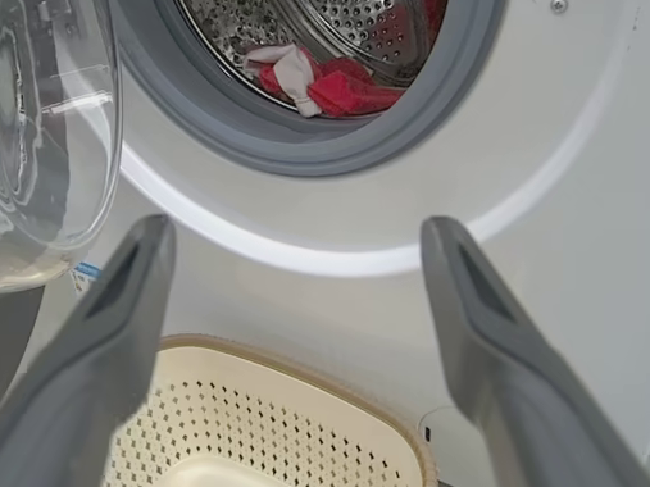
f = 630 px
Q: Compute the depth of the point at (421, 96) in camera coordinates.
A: Roughly 380 mm.
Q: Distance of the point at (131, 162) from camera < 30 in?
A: Yes.
